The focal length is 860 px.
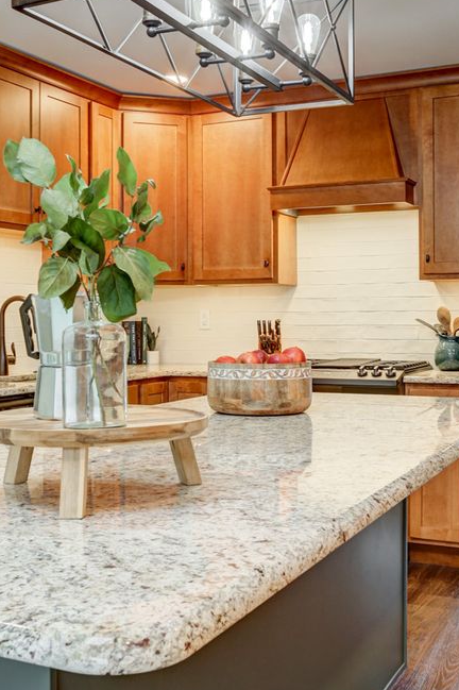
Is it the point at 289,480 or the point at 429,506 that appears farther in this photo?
the point at 429,506

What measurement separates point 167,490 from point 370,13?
9.16 ft

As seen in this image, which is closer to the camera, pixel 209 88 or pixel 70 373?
pixel 70 373

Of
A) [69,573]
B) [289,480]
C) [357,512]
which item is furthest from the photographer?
[289,480]

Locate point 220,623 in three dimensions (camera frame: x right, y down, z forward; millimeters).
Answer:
(-9, 274, 844)

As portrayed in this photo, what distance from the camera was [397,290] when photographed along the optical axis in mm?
4789

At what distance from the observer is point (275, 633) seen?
67.1 inches

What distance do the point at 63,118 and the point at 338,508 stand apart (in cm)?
363

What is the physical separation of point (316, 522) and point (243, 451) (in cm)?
64

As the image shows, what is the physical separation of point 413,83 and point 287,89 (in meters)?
0.71

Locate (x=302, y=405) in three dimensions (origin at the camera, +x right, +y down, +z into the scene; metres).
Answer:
(0.20, 0.17, 2.39)

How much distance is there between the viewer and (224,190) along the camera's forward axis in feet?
15.9

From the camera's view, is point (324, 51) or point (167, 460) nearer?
point (167, 460)

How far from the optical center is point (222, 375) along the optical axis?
2380 mm

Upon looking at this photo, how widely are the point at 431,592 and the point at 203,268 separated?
2176mm

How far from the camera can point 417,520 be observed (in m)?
4.16

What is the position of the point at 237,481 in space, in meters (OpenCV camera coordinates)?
(0.01, 0.24, 1.49)

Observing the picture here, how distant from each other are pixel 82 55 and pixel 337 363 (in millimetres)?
1978

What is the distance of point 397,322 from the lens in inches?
188

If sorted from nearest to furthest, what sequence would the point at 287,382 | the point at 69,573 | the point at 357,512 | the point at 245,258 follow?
the point at 69,573
the point at 357,512
the point at 287,382
the point at 245,258

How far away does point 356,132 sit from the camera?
4.53m

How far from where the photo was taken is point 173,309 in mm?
5346

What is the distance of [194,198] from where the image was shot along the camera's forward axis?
4.93 meters
